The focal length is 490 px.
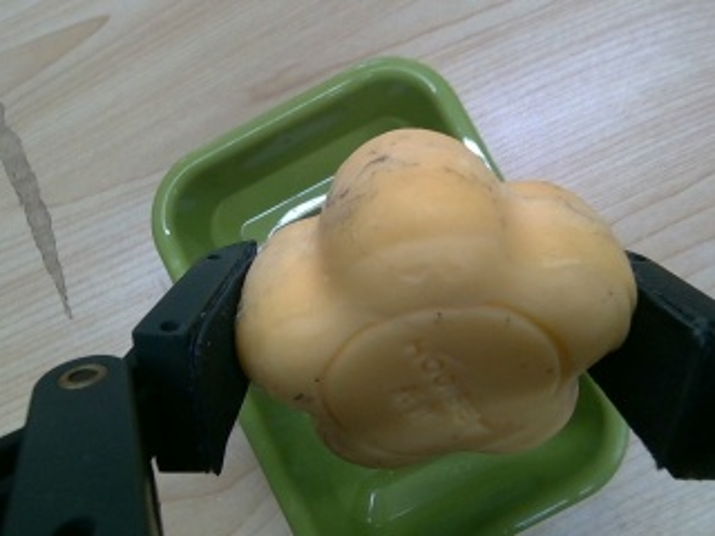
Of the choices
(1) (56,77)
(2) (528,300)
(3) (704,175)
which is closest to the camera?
(2) (528,300)

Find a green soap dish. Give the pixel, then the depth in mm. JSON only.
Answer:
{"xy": [233, 188], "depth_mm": 150}

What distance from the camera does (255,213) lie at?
0.519 ft

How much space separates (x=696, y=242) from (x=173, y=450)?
0.545ft

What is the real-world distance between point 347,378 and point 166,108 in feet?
0.48

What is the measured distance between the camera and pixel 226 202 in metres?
0.15

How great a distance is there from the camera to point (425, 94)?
13.1cm

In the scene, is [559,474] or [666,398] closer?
[666,398]

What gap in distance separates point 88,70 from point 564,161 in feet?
0.57

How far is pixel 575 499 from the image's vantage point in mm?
122

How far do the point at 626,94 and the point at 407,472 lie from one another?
14.4 centimetres

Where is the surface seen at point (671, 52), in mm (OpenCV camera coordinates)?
(107, -73, 161)

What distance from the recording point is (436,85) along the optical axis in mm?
130

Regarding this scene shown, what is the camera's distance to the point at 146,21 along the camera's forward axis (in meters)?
0.18

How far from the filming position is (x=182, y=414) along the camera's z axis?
0.07 m

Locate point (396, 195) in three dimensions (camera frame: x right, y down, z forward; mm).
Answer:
(5, -10, 64)

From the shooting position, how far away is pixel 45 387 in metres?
0.07

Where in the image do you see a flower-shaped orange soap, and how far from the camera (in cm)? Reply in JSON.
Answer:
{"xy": [432, 302], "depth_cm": 6.3}

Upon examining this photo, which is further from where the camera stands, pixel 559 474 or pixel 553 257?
pixel 559 474
